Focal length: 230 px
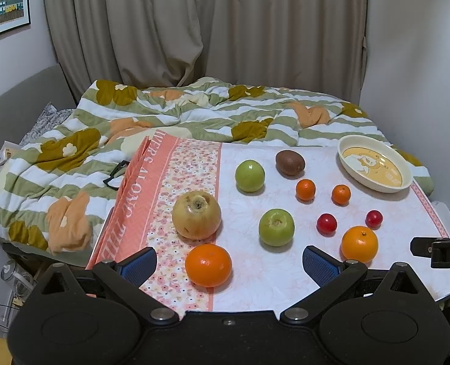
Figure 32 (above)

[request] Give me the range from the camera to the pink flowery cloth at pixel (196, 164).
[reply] 468 millimeters.
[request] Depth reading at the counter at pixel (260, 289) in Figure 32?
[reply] 269 millimeters.
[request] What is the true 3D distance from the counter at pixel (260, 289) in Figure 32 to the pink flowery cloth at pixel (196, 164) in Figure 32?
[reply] 284 millimeters.
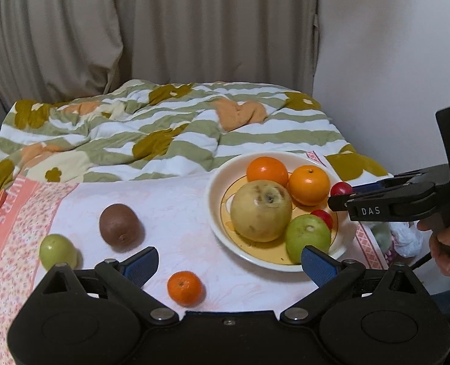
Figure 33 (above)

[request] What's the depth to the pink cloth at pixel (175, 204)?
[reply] 313 millimeters.
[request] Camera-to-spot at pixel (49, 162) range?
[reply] 629 millimeters.
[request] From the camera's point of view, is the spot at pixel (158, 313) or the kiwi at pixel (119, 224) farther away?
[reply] The kiwi at pixel (119, 224).
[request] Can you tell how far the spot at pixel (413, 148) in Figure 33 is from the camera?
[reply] 573 millimeters.
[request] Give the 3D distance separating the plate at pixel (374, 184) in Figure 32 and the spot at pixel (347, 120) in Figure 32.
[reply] 809 millimeters.
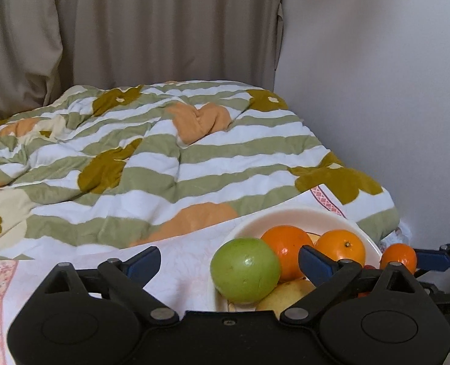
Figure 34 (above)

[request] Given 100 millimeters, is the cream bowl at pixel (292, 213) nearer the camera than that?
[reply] No.
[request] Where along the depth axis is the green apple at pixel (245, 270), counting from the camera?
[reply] 156 millimeters.
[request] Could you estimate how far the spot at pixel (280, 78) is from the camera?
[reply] 1110 millimeters.
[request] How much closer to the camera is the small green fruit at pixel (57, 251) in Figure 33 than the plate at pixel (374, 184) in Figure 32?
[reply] 168 millimeters.
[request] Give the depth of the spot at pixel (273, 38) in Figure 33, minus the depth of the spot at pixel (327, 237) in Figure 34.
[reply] 944 millimeters.
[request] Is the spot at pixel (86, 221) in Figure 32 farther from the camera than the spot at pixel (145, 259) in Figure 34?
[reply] Yes.
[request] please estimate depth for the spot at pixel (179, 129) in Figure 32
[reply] 873 millimeters.
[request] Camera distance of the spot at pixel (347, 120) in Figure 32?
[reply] 1027 millimeters.
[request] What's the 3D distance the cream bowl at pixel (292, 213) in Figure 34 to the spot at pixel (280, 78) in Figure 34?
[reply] 1075 millimeters.
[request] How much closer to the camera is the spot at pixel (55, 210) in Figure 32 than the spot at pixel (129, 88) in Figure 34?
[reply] 333 millimeters.
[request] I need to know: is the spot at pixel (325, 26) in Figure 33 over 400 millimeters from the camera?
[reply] Yes.
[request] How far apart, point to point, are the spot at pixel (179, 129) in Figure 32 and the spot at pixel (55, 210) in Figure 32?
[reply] 567 millimeters.
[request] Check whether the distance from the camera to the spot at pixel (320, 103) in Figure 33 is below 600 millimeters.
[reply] No.
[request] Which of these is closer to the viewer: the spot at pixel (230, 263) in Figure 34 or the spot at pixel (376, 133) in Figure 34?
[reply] The spot at pixel (230, 263) in Figure 34.
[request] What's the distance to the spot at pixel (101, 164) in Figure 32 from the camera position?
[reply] 782 millimeters.
